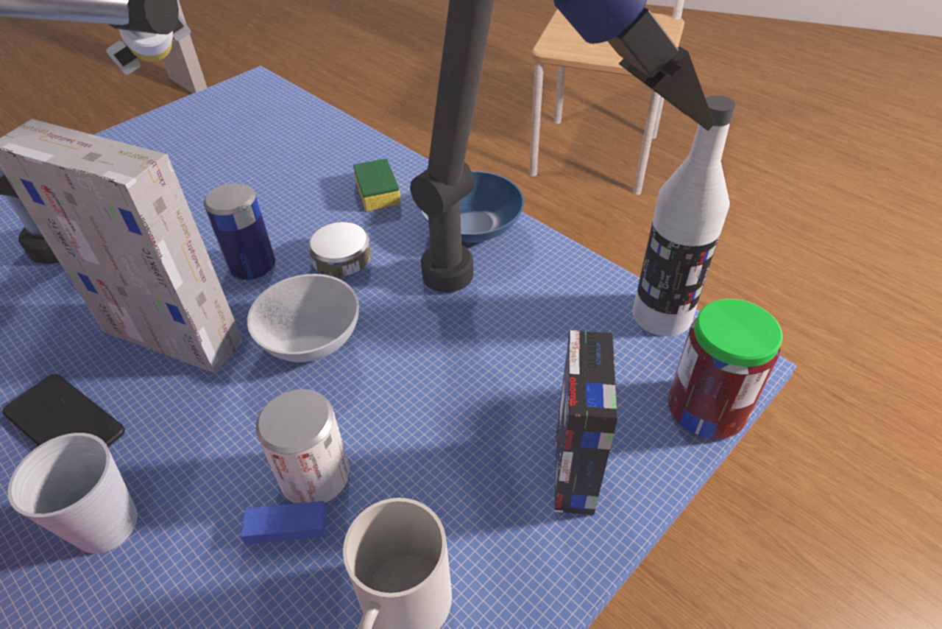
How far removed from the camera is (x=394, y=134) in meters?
2.656

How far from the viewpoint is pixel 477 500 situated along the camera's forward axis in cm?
69.5

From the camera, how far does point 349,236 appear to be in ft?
3.080

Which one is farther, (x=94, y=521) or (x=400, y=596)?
(x=94, y=521)

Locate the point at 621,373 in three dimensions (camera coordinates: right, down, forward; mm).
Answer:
(182, 71, 807)

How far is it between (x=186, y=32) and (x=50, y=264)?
1.342 ft

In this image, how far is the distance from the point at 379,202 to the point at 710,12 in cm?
304.5

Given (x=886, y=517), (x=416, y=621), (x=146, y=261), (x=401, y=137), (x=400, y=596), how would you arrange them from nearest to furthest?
(x=400, y=596)
(x=416, y=621)
(x=146, y=261)
(x=886, y=517)
(x=401, y=137)

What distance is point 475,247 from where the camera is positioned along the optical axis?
0.972 m

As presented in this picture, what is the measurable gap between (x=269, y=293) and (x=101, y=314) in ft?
0.686

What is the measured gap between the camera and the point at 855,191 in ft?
7.687

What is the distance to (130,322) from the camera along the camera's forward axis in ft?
2.674

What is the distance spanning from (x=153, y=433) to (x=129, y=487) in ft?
0.222

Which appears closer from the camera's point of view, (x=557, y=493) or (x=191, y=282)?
(x=557, y=493)

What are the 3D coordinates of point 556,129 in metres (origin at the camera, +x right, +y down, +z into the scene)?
(0.339, -0.738, 2.660)

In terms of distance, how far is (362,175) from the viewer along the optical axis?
3.429 feet

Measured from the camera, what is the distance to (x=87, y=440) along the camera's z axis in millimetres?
641
